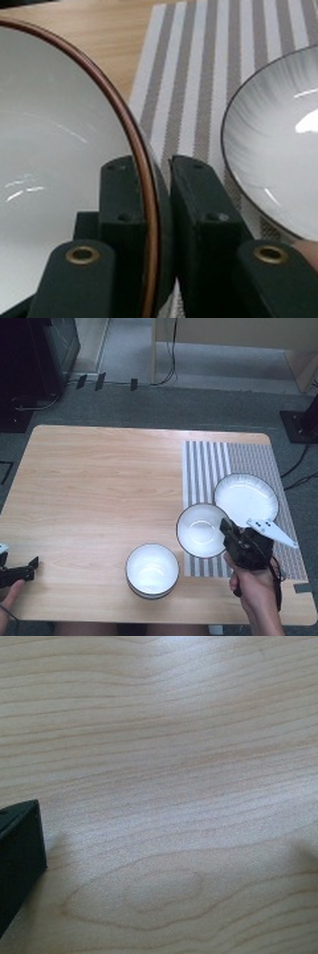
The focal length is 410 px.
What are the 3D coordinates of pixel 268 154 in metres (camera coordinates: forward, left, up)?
(0.278, -0.072, 0.003)

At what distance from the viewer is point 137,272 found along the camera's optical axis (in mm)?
78

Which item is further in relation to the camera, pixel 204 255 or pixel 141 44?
pixel 141 44

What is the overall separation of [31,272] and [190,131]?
18.6 cm

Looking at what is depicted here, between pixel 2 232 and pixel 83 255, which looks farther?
pixel 2 232

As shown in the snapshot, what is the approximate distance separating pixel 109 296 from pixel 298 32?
1.206 ft

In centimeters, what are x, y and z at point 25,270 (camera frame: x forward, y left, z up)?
(16.2, 5.5, -4.6)

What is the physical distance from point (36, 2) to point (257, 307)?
1813 mm

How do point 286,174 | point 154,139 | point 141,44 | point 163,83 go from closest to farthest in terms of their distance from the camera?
1. point 286,174
2. point 154,139
3. point 163,83
4. point 141,44

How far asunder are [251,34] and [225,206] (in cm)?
33.8

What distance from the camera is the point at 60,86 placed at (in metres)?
0.143

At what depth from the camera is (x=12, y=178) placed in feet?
0.561

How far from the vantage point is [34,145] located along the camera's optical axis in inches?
6.57

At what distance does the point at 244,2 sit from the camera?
42.9 cm

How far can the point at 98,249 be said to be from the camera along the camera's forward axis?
72 mm

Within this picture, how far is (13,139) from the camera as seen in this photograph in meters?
0.168

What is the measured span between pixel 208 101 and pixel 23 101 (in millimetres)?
202

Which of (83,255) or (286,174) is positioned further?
(286,174)

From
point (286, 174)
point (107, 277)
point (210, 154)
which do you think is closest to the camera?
point (107, 277)

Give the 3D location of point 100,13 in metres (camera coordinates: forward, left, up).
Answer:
(0.473, 0.070, 0.169)

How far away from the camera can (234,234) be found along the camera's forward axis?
7.7 centimetres

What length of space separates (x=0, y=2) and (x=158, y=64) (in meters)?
1.299

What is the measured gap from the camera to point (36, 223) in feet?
0.547
